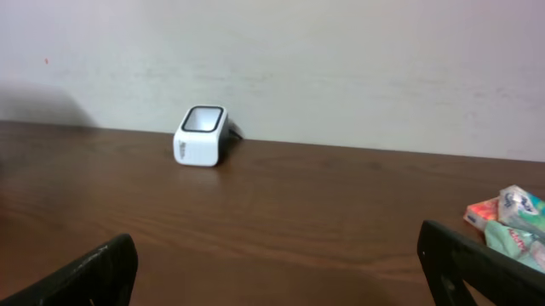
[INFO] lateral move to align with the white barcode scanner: Left by 12.9 centimetres.
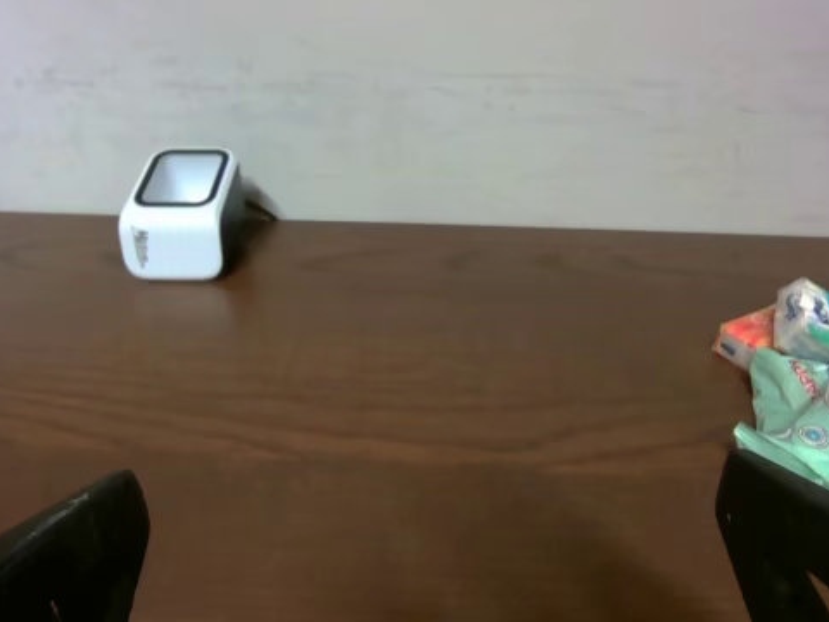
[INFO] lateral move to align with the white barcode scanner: Left by 20.3 centimetres.
